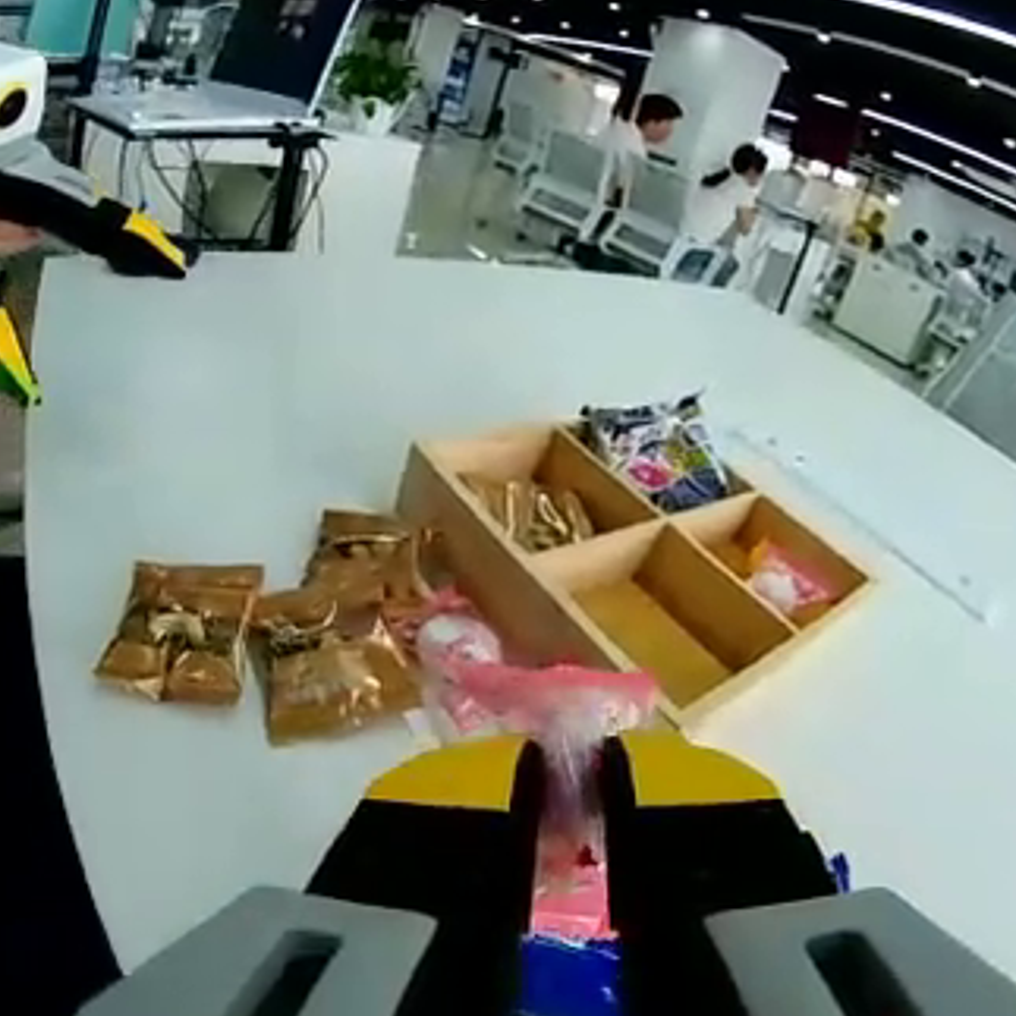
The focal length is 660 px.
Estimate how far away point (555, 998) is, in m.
0.14
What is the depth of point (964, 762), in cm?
30.1
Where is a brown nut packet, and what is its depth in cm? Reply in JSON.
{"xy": [177, 649], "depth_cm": 22.1}
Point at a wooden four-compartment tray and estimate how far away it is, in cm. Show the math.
Location: (652, 596)
Edges: (408, 475), (806, 640)
Span in the image = sqrt((806 - 408)^2 + (640 - 475)^2) = 431 px
Actual span: about 22.0 cm
Depth = focal length * actual span / span in the image = 660 * 22.0 / 431 = 33.7 cm
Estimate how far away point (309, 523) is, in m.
0.33
